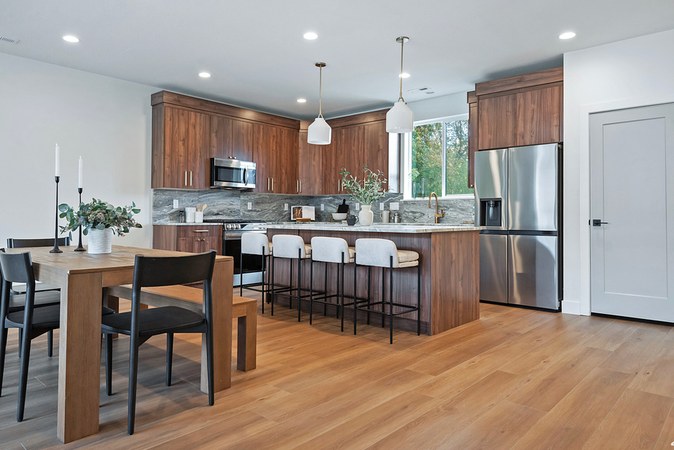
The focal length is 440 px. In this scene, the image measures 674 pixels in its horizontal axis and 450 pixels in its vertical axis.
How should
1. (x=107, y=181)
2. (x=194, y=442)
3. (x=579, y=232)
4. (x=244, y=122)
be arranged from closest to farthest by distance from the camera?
1. (x=194, y=442)
2. (x=579, y=232)
3. (x=107, y=181)
4. (x=244, y=122)

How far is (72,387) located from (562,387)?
2399mm

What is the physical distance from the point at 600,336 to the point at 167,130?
5016 millimetres

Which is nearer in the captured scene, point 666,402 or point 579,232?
point 666,402

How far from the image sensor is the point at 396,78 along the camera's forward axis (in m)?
5.22

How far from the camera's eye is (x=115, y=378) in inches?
99.1

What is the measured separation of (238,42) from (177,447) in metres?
3.52

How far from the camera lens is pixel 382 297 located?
3816 mm

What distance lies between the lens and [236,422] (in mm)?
1981

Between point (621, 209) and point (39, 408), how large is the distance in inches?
182

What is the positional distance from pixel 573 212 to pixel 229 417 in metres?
3.80

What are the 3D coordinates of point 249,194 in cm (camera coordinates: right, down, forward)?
(-135, -47, 678)

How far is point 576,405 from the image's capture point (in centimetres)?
219

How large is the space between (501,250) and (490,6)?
2.47 metres

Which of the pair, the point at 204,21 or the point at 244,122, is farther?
the point at 244,122

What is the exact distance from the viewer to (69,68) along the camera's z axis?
4854 millimetres

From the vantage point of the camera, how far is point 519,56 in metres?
4.50

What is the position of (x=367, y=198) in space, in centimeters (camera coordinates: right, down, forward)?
(31, -27, 450)

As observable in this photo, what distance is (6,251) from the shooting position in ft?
9.13

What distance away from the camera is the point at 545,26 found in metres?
3.77

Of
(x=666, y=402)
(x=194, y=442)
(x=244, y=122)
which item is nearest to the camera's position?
(x=194, y=442)

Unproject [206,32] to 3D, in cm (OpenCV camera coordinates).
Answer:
(-115, -170, 388)

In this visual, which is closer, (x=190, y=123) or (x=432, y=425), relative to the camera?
(x=432, y=425)
